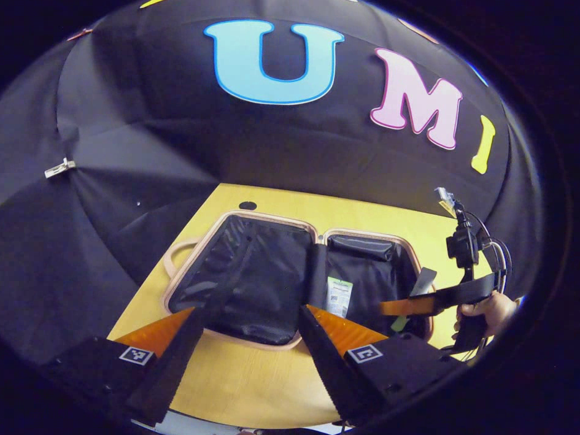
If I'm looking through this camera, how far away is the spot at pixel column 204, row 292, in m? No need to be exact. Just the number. 0.29
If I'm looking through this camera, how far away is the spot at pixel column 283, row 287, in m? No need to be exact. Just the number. 0.33
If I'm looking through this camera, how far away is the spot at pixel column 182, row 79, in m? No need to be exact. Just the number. 0.33
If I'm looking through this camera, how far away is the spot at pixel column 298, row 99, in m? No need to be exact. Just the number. 0.40
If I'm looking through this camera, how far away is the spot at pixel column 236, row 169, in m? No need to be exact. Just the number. 0.62
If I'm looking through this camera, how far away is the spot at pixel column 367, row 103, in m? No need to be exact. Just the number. 0.41
